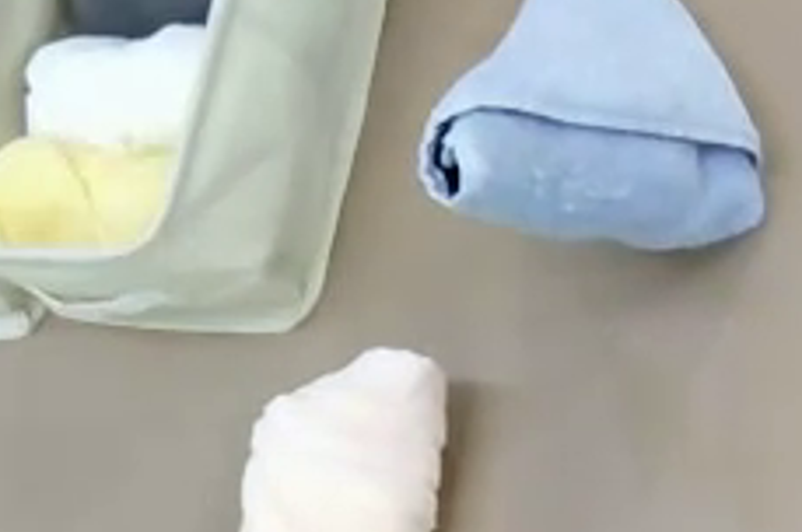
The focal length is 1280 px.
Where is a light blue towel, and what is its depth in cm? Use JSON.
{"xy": [600, 127], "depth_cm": 50.9}
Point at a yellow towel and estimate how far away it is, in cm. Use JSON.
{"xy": [47, 190], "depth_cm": 74.8}
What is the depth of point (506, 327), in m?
0.651
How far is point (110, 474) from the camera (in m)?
0.768
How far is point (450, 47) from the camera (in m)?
0.725
